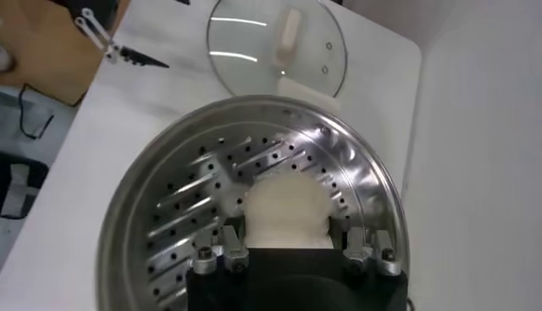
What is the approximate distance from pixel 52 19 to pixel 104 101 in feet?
3.423

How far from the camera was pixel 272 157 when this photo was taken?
13.58 inches

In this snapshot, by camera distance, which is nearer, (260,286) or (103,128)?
(260,286)

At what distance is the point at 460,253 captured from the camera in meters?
0.414

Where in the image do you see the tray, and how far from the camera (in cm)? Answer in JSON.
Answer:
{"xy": [178, 211], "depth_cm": 30.4}

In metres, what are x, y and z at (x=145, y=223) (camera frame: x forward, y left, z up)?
(0.290, 0.136, -0.070)

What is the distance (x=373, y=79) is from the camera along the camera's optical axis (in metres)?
0.591

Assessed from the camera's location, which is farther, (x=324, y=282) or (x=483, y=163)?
(x=483, y=163)

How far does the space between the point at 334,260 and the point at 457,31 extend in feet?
2.037

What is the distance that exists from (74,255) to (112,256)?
22.8 cm

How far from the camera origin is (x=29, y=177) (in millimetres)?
795

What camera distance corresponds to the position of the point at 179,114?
47.1cm

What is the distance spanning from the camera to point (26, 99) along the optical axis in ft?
2.911

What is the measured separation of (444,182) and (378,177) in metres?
0.250

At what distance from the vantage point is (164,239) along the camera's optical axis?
11.65 inches

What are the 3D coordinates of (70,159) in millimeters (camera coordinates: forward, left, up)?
(417, 308, -4)

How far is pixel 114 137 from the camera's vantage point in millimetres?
437

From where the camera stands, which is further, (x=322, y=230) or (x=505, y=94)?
(x=505, y=94)
